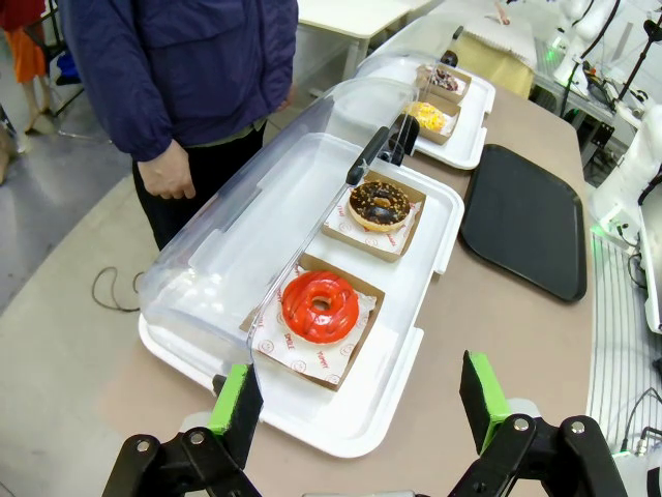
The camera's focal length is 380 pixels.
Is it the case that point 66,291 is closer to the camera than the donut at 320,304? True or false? false
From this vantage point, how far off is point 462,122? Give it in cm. Somewhere near 78.4 centimeters.
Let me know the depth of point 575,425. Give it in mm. Roughly 84 millimeters from the viewpoint.
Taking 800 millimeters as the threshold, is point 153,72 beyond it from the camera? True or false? false
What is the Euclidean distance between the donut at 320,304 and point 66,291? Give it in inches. Somewhere around 55.3 inches.
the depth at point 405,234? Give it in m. Roughly 0.552 meters.
